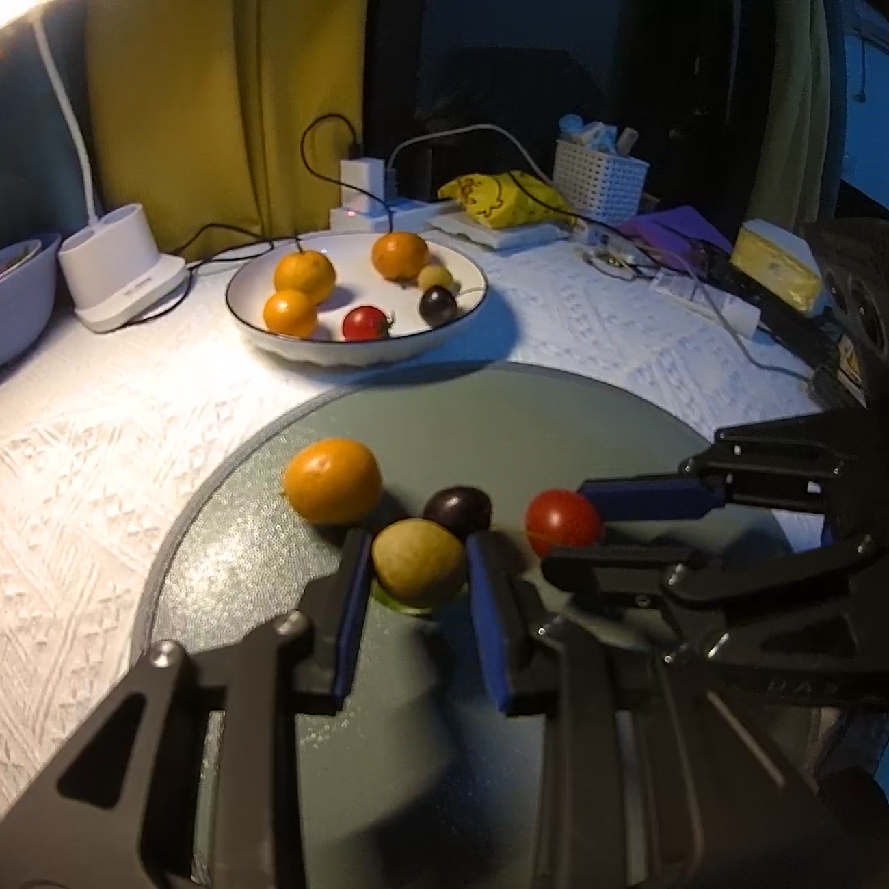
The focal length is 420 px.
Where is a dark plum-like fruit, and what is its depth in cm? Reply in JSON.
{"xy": [458, 510], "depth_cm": 13.9}
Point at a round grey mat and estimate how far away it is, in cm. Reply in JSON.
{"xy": [489, 425], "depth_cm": 20.7}
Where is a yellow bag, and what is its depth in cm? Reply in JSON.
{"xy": [502, 199], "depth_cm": 35.9}
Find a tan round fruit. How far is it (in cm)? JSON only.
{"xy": [418, 563], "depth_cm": 10.6}
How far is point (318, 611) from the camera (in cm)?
8.5
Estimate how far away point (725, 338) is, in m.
0.306
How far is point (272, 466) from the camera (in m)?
0.180
